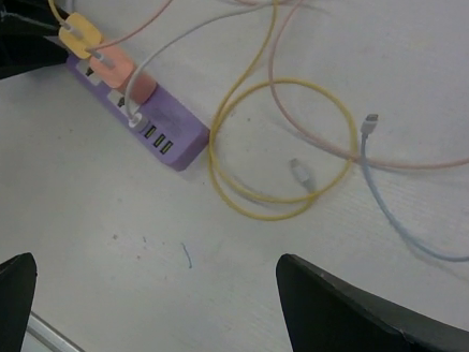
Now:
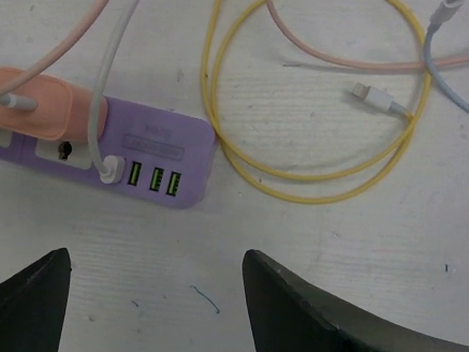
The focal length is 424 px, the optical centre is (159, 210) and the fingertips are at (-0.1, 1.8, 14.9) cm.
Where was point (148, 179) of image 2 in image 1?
[155, 138]
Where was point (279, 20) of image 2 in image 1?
[276, 96]
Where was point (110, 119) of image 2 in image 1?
[152, 96]
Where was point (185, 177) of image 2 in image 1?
[174, 147]
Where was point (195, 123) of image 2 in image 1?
[196, 122]
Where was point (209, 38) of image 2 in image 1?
[234, 88]
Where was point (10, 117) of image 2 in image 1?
[99, 67]
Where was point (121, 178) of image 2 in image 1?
[141, 130]
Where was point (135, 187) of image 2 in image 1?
[147, 139]
